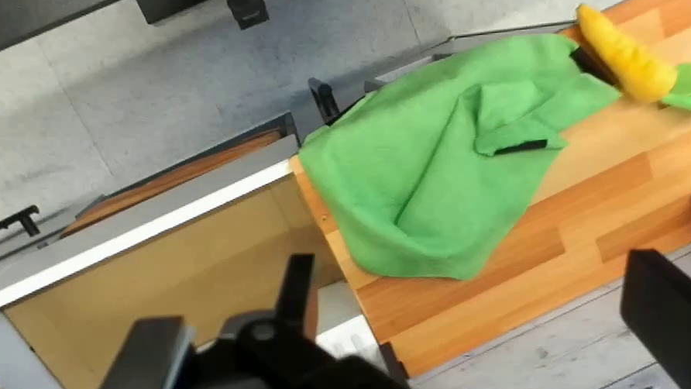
- pixel <35, 112> distance to camera: 100 centimetres.
- pixel <282, 235> or pixel <14, 41> in front: Pixel <14, 41>.
- deeper of pixel <335, 81> and pixel <274, 285>: Pixel <335, 81>.
- pixel <658, 154> depth from viewpoint: 48 centimetres.
- pixel <35, 112> to pixel <434, 96> dist: 81 centimetres.
- 3D dist pixel <14, 41> to pixel <335, 81>: 68 centimetres.
